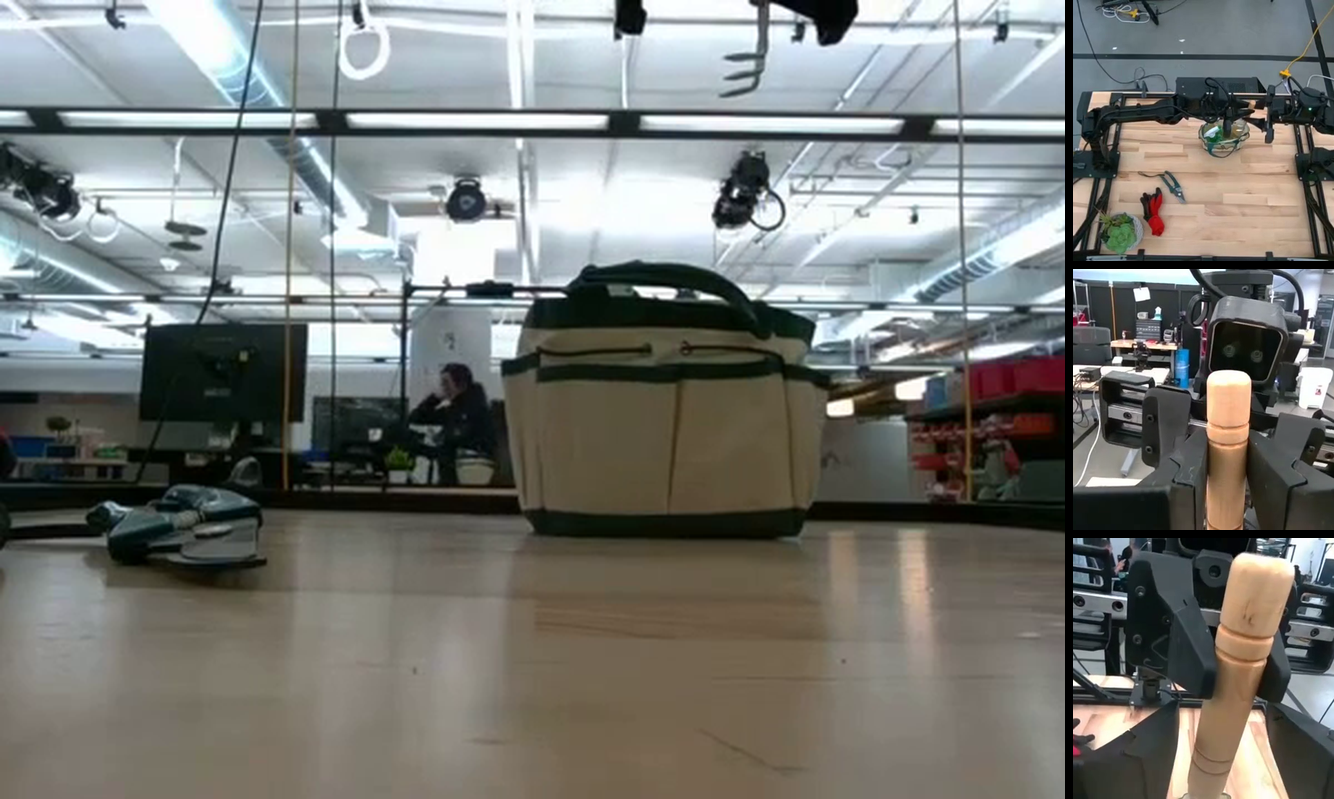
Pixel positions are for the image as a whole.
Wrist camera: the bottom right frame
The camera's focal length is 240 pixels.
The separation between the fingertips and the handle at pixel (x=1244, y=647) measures 1.8 in.
